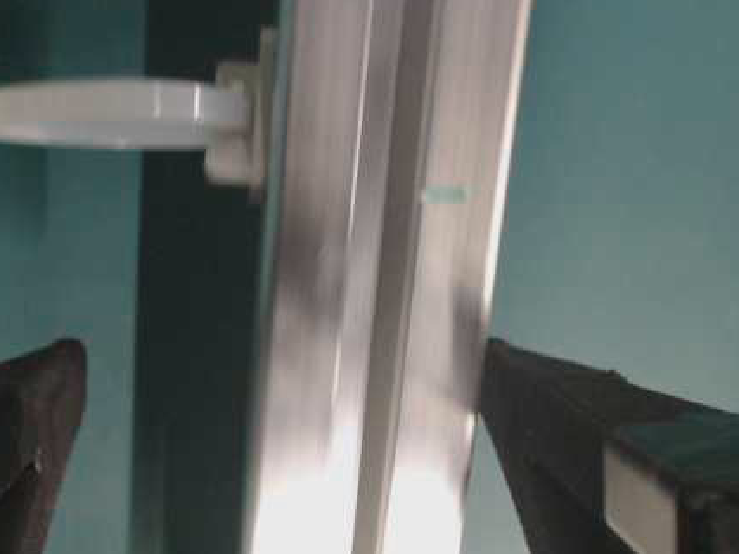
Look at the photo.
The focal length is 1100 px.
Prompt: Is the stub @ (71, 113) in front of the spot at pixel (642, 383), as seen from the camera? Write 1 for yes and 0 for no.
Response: 1

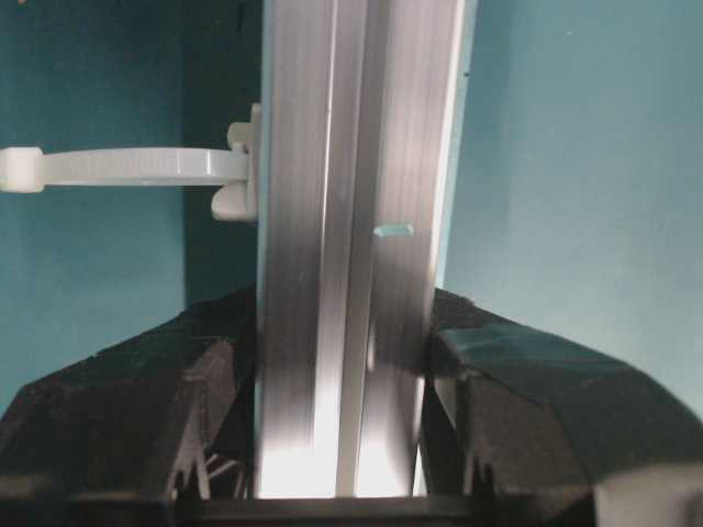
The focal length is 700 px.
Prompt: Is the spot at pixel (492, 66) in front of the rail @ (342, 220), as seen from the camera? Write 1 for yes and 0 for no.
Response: 0

